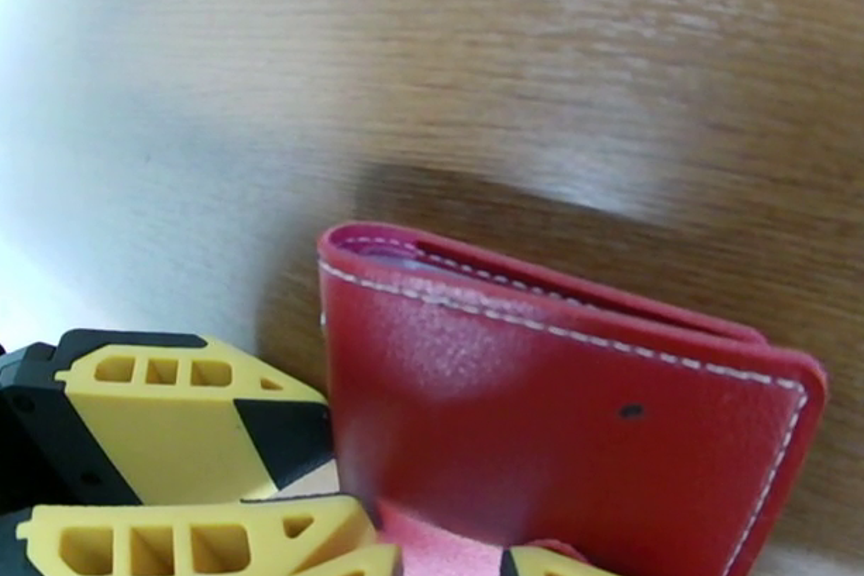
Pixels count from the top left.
How far must I translate sideways so my jaws align with the card holder seen at (558, 423)?
8 mm to the right
In the image seen by the wrist camera, must the arm shift upward or downward to aim at the card holder seen at (558, 423)?
Up
